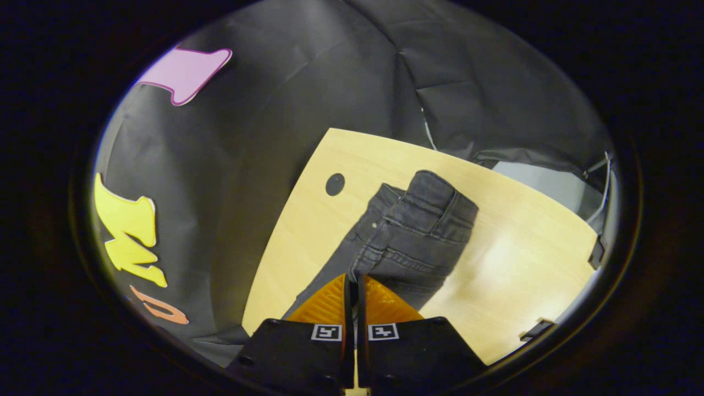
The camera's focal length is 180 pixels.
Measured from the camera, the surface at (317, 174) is 43.6 cm away.
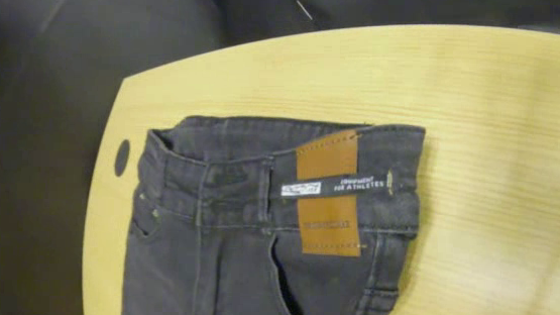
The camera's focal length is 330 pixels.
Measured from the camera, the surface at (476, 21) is 66.3 cm away.
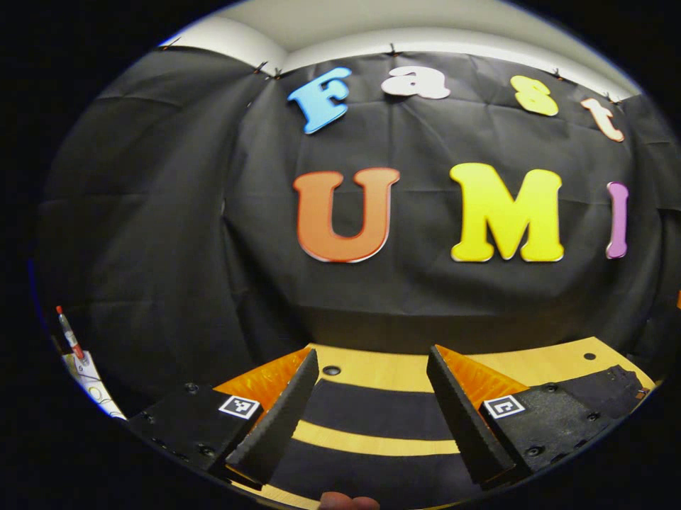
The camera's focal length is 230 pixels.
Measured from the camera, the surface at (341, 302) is 63.7 cm away.
